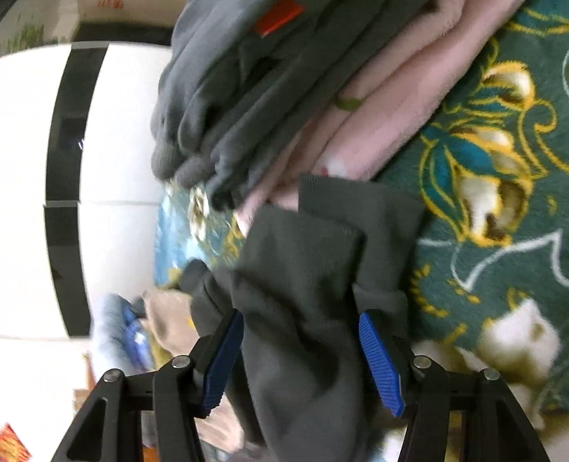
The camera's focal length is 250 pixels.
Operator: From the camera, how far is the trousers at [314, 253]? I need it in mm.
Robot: 126 mm
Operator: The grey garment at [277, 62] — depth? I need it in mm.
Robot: 96 mm
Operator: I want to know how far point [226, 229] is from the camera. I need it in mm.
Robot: 379 mm
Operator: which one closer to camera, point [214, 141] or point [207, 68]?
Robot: point [207, 68]
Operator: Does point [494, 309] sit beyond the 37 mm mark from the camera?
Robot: yes
